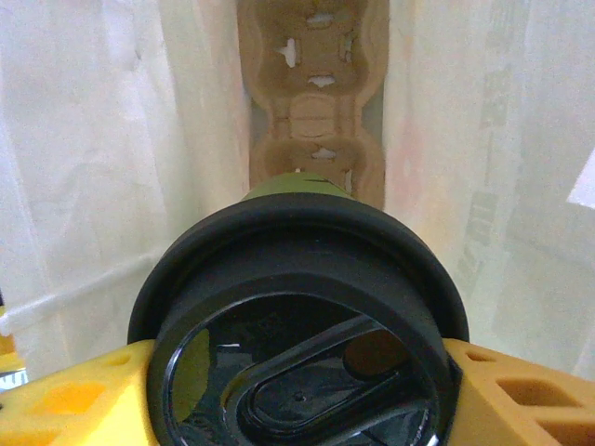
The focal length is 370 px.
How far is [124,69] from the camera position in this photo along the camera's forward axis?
31.4 centimetres

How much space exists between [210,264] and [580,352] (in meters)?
0.440

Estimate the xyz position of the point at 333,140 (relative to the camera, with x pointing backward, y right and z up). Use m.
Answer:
(-0.317, 0.035, 0.072)

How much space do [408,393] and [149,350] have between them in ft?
0.194

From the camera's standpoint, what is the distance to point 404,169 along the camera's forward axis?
32.5 cm

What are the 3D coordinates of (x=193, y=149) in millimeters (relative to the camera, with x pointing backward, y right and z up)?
(-330, -90, 68)

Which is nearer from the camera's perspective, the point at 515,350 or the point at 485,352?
the point at 485,352

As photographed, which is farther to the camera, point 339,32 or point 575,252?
point 575,252

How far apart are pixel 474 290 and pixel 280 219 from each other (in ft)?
1.099

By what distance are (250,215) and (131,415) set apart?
4.8cm

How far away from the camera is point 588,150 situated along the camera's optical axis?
312 mm

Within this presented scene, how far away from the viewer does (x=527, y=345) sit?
369 mm

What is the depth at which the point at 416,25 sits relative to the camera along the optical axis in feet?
0.958

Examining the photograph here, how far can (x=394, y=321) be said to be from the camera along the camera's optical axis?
0.226 feet

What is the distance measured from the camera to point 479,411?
68 mm

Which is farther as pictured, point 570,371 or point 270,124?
point 570,371

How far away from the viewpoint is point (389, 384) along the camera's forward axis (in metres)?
0.081

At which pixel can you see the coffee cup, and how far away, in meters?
(297, 279), 0.068 meters
